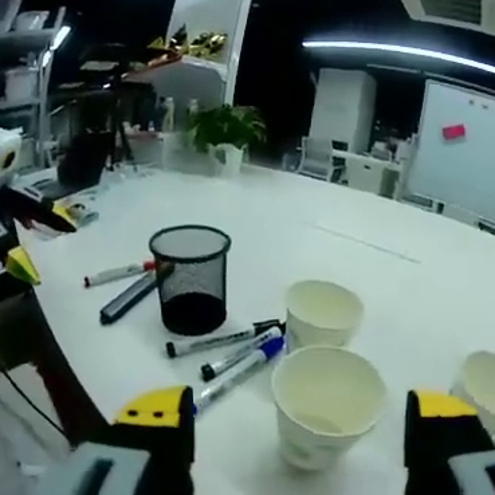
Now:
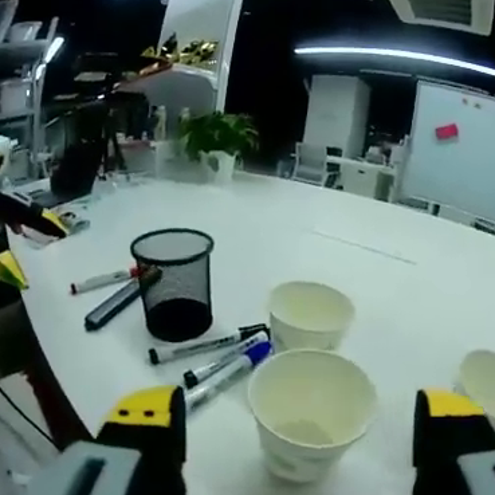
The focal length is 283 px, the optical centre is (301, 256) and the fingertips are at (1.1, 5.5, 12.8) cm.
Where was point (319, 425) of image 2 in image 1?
[331, 417]
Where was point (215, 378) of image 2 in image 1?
[231, 372]
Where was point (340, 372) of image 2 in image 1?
[352, 367]
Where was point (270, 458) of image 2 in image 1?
[286, 446]
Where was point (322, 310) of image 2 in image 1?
[336, 308]
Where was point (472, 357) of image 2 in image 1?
[473, 357]
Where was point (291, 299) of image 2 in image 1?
[307, 297]
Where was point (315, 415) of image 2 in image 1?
[328, 407]
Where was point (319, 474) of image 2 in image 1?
[329, 462]
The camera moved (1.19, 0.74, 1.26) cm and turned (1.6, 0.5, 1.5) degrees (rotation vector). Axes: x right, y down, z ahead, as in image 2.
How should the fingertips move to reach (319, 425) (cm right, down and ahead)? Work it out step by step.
Same point in image 1: (331, 417)
Lens distortion: too large to triangulate
Depth by eye ≈ 20.0 cm
Right of the camera ≈ 1.5 cm
Down from the camera ≈ 13.8 cm
Offset = (right, down, depth) - fingertips = (1.5, 13.8, 20.0) - (1.1, 5.5, 12.8) = (0.4, 8.3, 7.2) cm
Between the fingers? no
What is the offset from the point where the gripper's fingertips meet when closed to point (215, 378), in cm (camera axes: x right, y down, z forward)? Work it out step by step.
Same point in image 1: (231, 372)
Lens distortion: too large to triangulate
Depth by eye ≈ 22.3 cm
Right of the camera ≈ -7.5 cm
Down from the camera ≈ 10.7 cm
Offset = (right, down, depth) - fingertips = (-7.5, 10.7, 22.3) - (1.1, 5.5, 12.8) = (-8.6, 5.2, 9.5) cm
Between the fingers? no
